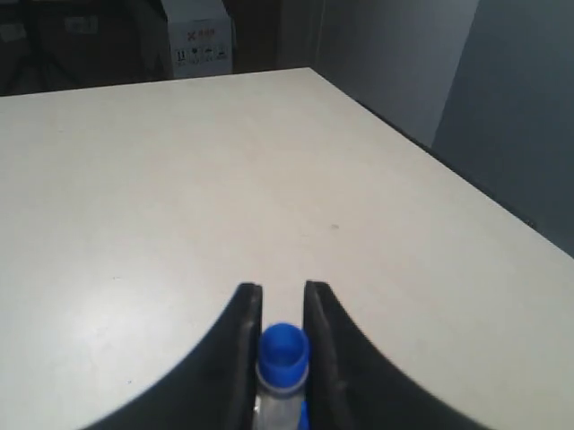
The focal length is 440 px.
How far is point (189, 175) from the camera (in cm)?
49.0
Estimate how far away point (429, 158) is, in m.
0.568
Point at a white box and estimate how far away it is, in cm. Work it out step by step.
Pixel: (199, 37)
Endpoints: (168, 39), (232, 34)
Size in the image = √((232 - 168)² + (39 - 34)²) = 64 px
Actual size ≈ 20.7 cm
Distance from the camera = focal length · actual size / size in the image = 440 · 20.7 / 64 = 142.3 cm
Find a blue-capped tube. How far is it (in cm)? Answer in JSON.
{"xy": [284, 352], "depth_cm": 9.9}
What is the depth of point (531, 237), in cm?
45.2
